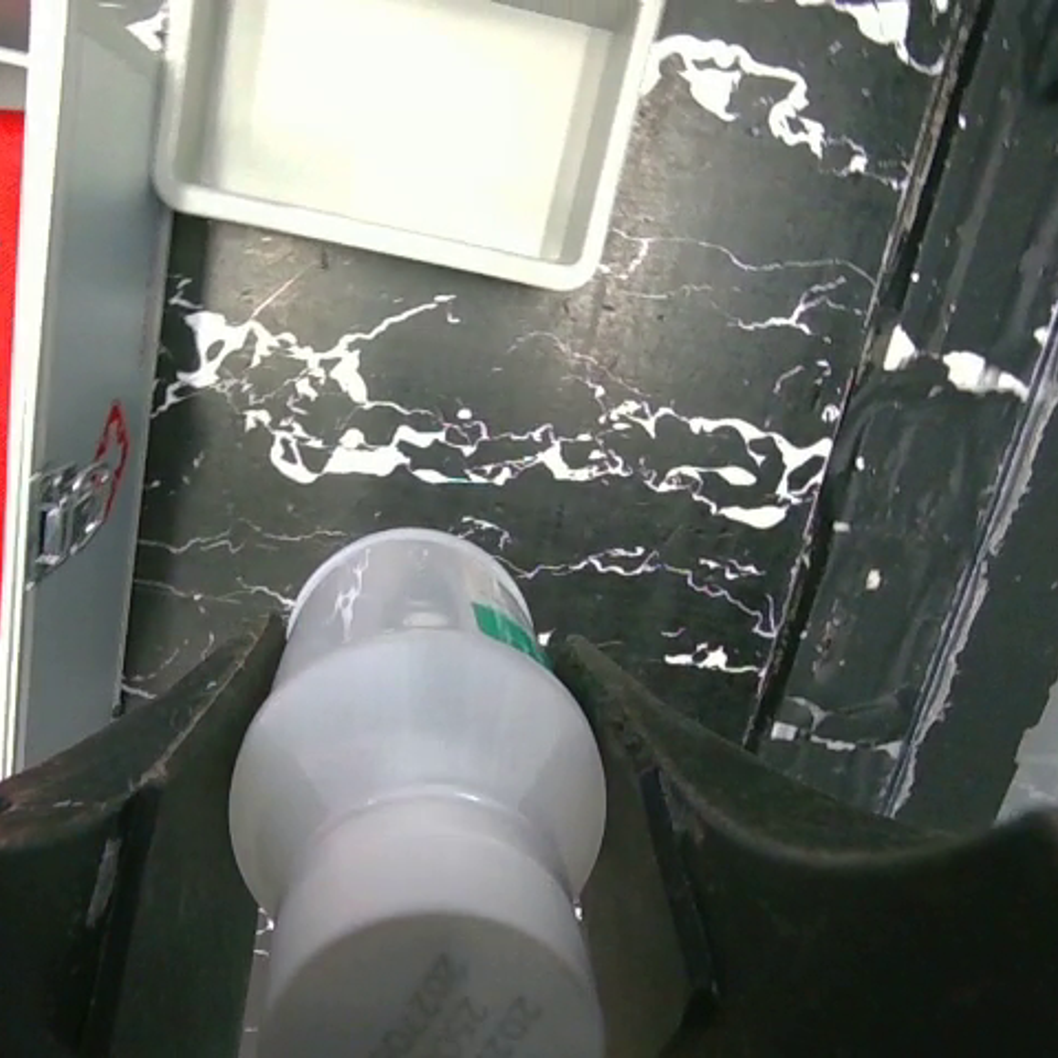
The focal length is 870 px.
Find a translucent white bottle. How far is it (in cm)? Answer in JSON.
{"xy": [419, 776], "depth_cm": 8.9}
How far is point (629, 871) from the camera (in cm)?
8.5
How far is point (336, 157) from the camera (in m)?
0.297
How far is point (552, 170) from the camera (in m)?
0.302
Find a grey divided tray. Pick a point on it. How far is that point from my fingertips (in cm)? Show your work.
Where the fingertips would meet: pixel (421, 645), depth ≈ 14.9 cm
Grey divided tray: pixel (450, 133), depth ≈ 29.7 cm
Forward = object depth - fingertip depth = 29.7 - 14.9 = 14.8 cm
Right of the fingertips ≈ 0.8 cm
Down from the fingertips ≈ -15.7 cm
Total distance = √(forward² + right² + down²) = √(14.8² + 0.8² + (-15.7)²) = 21.6 cm
